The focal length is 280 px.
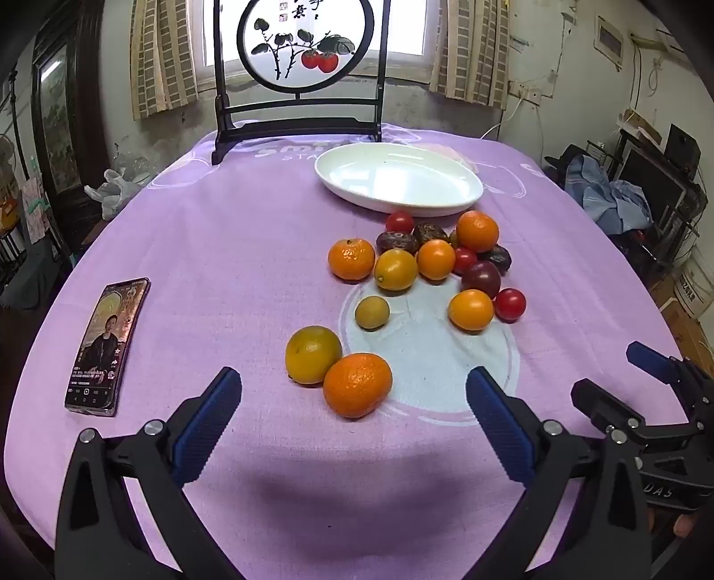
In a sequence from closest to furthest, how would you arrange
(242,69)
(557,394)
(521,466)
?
(521,466), (557,394), (242,69)

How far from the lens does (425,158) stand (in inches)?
17.71

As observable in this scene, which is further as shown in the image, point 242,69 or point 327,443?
point 242,69

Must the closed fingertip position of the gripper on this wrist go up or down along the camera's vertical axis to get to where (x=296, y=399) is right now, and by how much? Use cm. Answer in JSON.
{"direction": "down", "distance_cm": 3.9}

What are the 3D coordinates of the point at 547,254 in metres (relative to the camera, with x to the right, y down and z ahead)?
(0.268, -0.053, 0.305)

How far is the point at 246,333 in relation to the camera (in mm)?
212

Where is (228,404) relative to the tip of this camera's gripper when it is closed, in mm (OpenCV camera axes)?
(-49, 9, -37)

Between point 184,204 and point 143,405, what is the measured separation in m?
0.309

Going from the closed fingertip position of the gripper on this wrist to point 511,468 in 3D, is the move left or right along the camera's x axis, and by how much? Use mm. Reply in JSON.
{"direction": "right", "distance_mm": 50}

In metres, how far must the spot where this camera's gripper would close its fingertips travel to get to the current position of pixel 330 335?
0.052

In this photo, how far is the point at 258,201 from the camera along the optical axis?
351 millimetres

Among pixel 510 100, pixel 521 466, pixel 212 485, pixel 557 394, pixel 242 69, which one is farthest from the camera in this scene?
pixel 510 100

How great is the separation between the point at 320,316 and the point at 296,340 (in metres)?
0.056

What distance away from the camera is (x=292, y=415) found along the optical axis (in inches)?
6.67

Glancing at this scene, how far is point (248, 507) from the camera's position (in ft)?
0.402

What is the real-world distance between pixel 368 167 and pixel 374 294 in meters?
0.284

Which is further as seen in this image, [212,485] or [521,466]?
[212,485]

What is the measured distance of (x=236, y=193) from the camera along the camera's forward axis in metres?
0.368

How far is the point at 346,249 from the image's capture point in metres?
0.243

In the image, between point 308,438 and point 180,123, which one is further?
point 180,123

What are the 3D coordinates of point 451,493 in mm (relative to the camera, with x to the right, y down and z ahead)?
(63, 127, 132)

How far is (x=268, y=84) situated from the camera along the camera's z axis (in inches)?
17.41

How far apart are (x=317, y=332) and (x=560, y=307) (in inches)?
10.36

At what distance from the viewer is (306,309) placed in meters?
0.232

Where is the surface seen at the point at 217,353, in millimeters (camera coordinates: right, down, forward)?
(-108, 47, 197)

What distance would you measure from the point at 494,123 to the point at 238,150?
113.1 centimetres

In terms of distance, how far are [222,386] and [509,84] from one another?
4.752 feet
